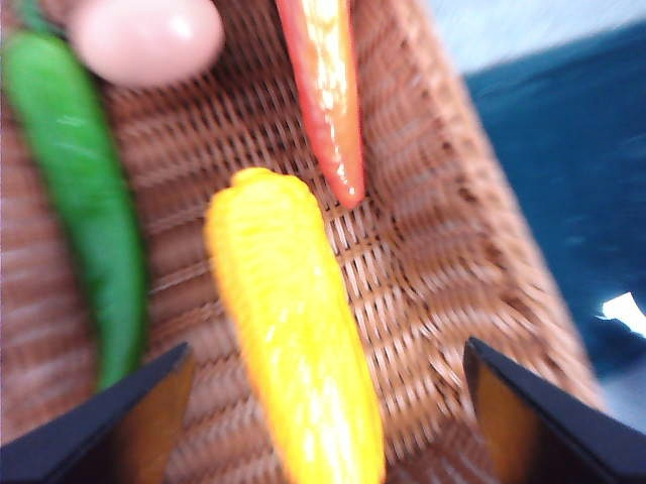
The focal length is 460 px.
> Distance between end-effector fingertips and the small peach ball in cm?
That's about 15.1 centimeters.
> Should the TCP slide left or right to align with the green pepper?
Left.
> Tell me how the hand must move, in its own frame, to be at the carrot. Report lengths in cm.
About 0.4 centimeters left, 6.3 centimeters up and 9.7 centimeters forward.
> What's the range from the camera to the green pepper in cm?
Maybe 18.5 centimeters.
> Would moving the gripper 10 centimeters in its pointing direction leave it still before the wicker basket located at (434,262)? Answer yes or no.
No.
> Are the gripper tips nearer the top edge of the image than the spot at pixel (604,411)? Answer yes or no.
Yes.
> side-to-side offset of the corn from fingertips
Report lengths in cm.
Close to 1.4 centimeters left.
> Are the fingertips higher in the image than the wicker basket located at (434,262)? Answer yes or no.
No.
